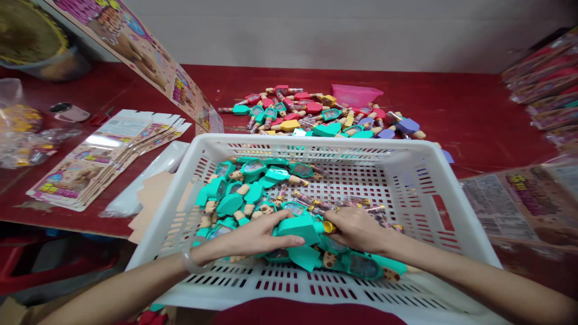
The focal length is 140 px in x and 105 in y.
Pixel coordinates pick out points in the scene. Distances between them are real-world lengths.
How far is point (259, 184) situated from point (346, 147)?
11.52 inches

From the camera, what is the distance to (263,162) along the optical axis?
448 millimetres

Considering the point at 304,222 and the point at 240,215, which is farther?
the point at 240,215

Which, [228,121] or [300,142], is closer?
[300,142]

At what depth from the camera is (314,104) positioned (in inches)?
24.88

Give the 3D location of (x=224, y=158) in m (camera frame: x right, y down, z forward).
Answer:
(-0.204, -0.018, 0.482)

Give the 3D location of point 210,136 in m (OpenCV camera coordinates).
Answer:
(-0.197, -0.093, 0.376)

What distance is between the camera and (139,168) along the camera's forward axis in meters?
0.55

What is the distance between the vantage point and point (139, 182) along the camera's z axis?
1.574ft

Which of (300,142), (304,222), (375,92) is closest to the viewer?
(304,222)

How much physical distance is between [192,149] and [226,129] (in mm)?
303

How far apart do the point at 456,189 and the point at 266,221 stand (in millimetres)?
379

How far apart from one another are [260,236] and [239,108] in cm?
65.4

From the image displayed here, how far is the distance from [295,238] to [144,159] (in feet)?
2.28

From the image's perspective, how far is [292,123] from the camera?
56.0 cm

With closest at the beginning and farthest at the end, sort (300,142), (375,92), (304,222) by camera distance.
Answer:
(304,222), (300,142), (375,92)

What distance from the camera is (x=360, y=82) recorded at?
0.73 metres

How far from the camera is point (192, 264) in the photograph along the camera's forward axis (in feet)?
0.66

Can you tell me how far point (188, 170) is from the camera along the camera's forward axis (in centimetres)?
33.8

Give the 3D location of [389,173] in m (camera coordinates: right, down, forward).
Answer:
(0.351, 0.047, 0.478)

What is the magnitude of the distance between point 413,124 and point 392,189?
34.9 centimetres

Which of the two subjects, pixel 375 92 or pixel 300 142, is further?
pixel 375 92

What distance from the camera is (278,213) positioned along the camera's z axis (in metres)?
0.25
